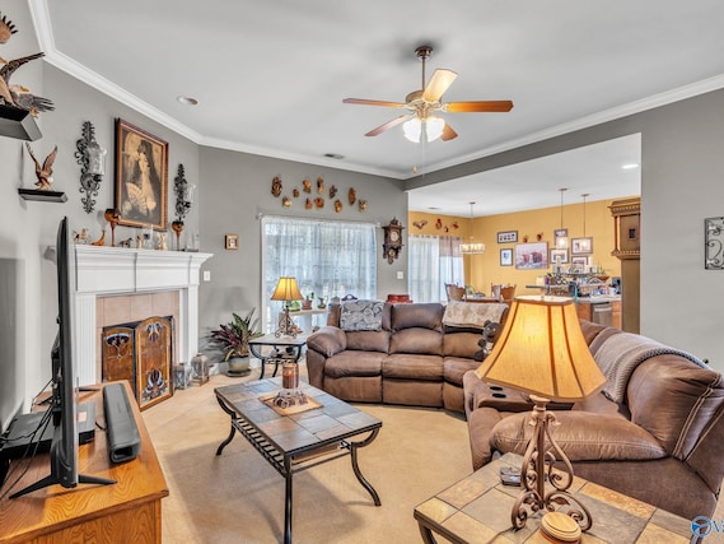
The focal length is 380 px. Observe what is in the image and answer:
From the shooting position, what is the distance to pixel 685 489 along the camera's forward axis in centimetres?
146

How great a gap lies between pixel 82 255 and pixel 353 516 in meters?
2.67

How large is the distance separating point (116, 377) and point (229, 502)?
187 cm

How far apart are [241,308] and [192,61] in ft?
9.09

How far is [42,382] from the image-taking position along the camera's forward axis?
100 inches

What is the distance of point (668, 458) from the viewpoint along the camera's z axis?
1509 millimetres

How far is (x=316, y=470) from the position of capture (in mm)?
2396

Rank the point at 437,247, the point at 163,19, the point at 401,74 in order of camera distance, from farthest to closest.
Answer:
the point at 437,247, the point at 401,74, the point at 163,19

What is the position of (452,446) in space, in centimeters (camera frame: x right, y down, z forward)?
(65, 125, 273)

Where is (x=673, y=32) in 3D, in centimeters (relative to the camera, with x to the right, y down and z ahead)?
(198, -152, 242)

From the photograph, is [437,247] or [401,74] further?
[437,247]

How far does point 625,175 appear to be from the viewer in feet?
17.1

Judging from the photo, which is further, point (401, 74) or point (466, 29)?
point (401, 74)

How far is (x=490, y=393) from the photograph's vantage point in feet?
7.52

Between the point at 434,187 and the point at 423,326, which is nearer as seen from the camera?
the point at 423,326

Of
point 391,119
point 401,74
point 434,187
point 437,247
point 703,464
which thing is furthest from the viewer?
point 437,247

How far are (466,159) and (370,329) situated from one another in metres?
2.68

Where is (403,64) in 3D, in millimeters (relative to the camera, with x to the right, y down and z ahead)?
(307, -1516, 2786)

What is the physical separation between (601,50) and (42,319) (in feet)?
14.1

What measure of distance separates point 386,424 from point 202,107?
10.9 feet

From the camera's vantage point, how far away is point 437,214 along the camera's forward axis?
9.03 metres

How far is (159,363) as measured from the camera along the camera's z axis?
3.71 m

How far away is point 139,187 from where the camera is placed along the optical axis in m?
3.58
